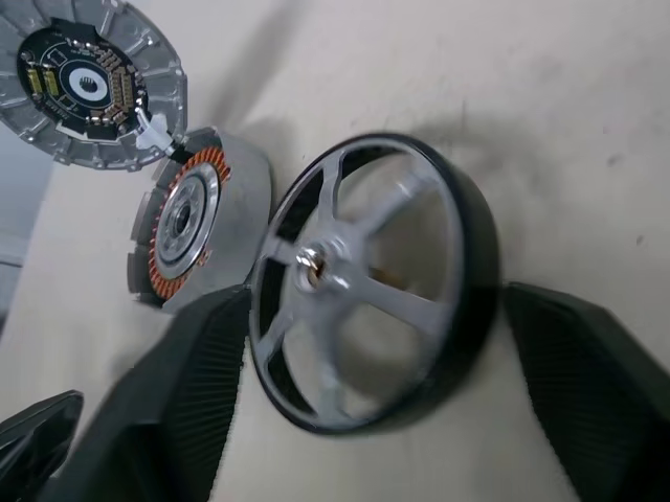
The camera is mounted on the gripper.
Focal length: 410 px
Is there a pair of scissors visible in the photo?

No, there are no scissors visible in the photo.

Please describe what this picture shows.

The picture shows a spoked metal ring with a dark outer rim between two dark gripper fingers on a pale surface, with a motor part containing copper-coloured windings and a round metal cover bearing a circuit board nearby.

The spoked rotor located at [372, 283] nearer to the lens than the surface at [138, 229]? True or false?

true

How far is the surface at [143, 256] to the surface at [178, 124], in centimeters? No need to be exact. Number only.

7

I need the actual distance from the spoked rotor located at [372, 283] to the surface at [341, 266], not the on-screen one. Use centimeters. No need to be exact. Number only.

1

